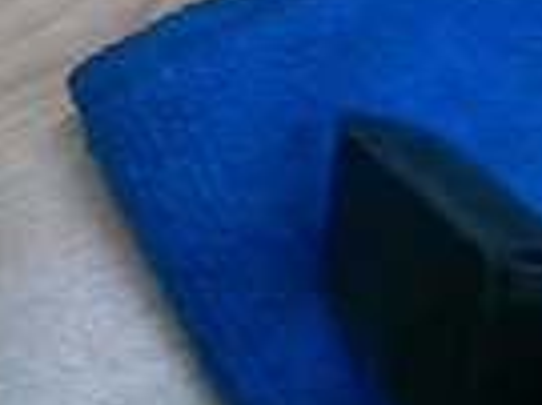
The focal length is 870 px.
How far is the spot at (258, 334) from the spot at (479, 6), in centimeters? Answer: roughly 5.4 cm
How far is the spot at (182, 222) from the spot at (226, 294), in centimeters? Answer: roughly 0.9 cm
How far is the spot at (250, 2) from the spot at (371, 78), in centimeters? Answer: roughly 1.7 cm
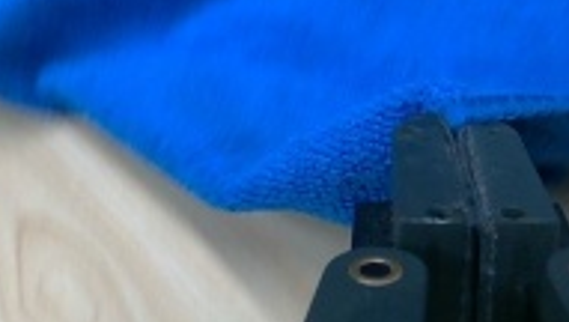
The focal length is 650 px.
How far is the spot at (31, 177) from the spot at (364, 138), in centimeters? Answer: roughly 12.3 cm
How far is the spot at (475, 251) from the spot at (558, 4), in centimeters? Answer: roughly 12.1 cm
How far is the spot at (269, 96) from the spot at (269, 237), in centimeters? Answer: roughly 4.1 cm
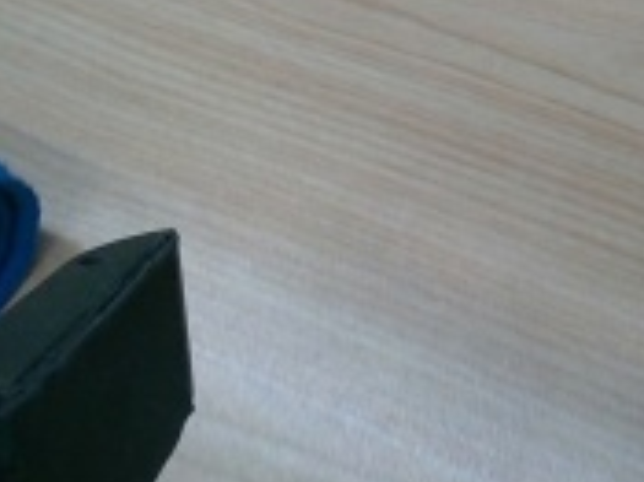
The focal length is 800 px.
How far is the spot at (458, 421) from the spot at (160, 362), in centimeters? Answer: roughly 5.7 cm
How far is the spot at (237, 469) from the spot at (447, 439), in centimeters? Answer: roughly 3.4 cm
How far is the spot at (620, 321) from the spot at (200, 53), in centimeters? Answer: roughly 11.0 cm
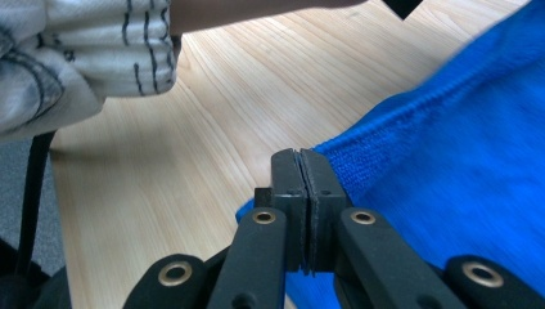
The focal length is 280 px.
How far is the spot at (211, 113) from the spot at (247, 148), in centimeters? Answer: roughly 4.8 cm
How far is the spot at (519, 101) from the spot at (539, 188), in centimeters? Answer: roughly 7.1 cm
How far is the spot at (422, 74) from the spot at (202, 46), in centimeters? Answer: roughly 20.2 cm
